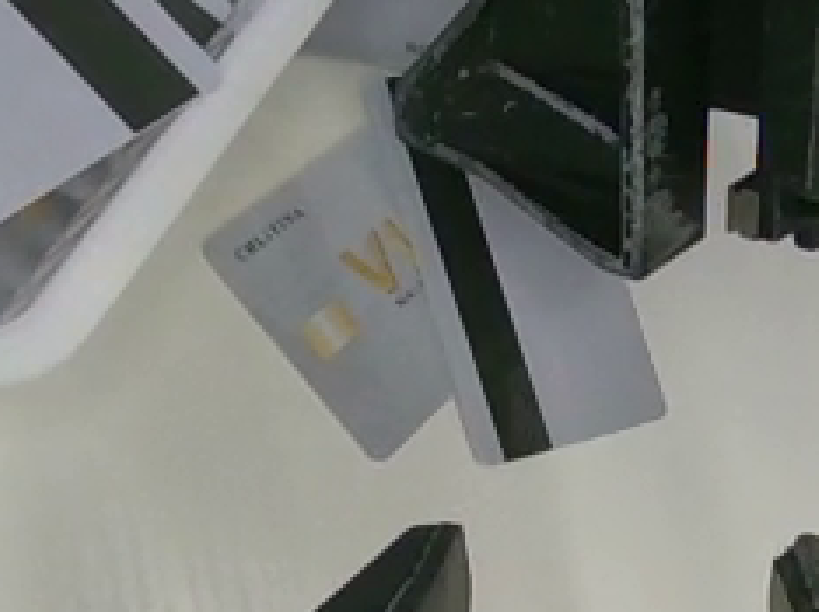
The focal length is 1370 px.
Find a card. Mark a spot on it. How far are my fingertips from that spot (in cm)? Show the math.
Where the fingertips would meet: pixel (611, 570), depth ≈ 14.9 cm
Card: pixel (323, 260), depth ≈ 26.8 cm
Ahead = object depth - fingertip depth = 26.8 - 14.9 = 11.9 cm
Right of the fingertips ≈ -5.6 cm
Down from the fingertips ≈ -4.5 cm
Straight-line distance = √(ahead² + right² + down²) = √(11.9² + (-5.6)² + (-4.5)²) = 13.9 cm
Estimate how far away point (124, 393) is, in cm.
23.8
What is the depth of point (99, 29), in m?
0.214
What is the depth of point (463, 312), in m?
0.286
